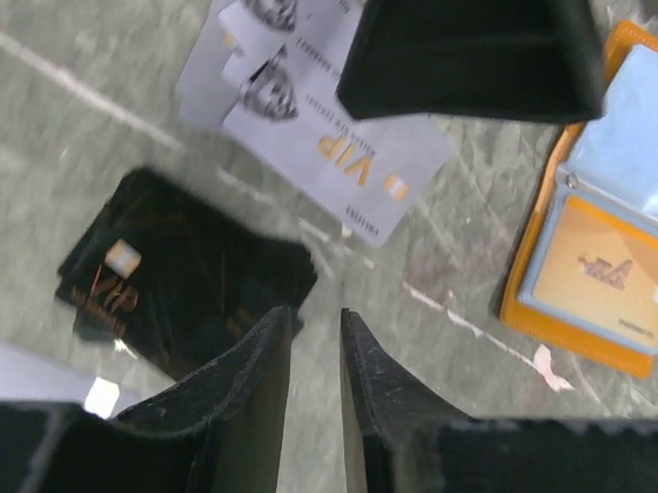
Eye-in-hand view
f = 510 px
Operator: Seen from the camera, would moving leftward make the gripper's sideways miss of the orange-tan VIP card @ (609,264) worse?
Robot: yes
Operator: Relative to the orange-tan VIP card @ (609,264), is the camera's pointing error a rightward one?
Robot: no
